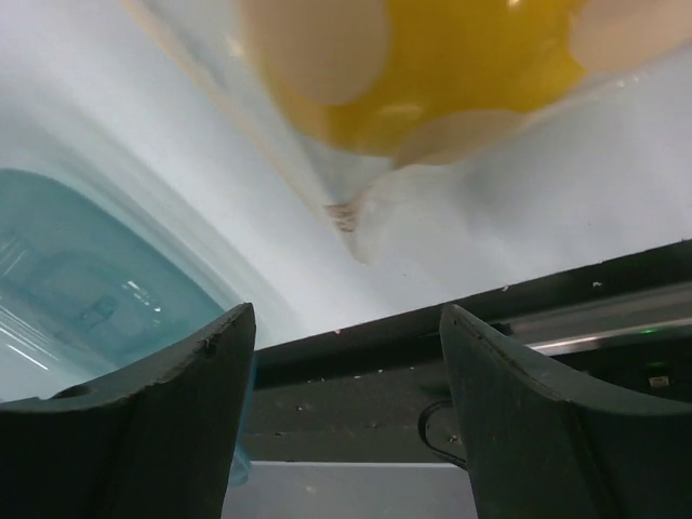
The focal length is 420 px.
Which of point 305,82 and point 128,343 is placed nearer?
point 305,82

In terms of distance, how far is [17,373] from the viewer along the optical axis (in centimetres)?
42.5

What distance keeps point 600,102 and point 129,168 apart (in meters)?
0.209

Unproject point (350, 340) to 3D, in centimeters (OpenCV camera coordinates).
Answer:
(0.2, 5.8, 28.2)

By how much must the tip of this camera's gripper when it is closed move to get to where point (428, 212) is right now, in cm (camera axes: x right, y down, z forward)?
(3.5, -3.4, 3.1)

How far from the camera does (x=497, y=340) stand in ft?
0.347

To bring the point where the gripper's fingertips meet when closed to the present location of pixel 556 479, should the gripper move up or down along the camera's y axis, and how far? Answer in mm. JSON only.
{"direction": "down", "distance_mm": 20}

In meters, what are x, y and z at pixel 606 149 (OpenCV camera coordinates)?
(0.087, -0.034, 0.141)

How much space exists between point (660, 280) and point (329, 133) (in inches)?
6.01

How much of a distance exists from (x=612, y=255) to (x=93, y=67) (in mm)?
230

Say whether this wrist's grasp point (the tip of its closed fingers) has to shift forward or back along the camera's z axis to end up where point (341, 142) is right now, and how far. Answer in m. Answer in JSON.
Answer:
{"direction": "forward", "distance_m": 0.020}

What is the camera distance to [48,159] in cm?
23.1

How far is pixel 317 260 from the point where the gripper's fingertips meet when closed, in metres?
0.076

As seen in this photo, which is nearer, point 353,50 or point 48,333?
point 353,50

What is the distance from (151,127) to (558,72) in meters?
0.168

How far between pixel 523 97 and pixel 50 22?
18.6 cm

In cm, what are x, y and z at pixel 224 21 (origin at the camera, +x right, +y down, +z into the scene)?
(-4.4, -8.2, 15.1)

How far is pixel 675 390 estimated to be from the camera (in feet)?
0.564

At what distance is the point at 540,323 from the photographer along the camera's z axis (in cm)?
21.3

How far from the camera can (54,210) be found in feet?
0.863

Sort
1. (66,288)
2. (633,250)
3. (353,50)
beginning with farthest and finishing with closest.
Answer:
1. (66,288)
2. (633,250)
3. (353,50)

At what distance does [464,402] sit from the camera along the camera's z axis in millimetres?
124

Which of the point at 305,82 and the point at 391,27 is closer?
the point at 391,27

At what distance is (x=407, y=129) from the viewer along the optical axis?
0.157 metres

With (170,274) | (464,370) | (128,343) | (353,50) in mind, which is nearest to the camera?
(464,370)

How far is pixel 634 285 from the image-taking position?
7.24 inches

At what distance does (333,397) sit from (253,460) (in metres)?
0.241
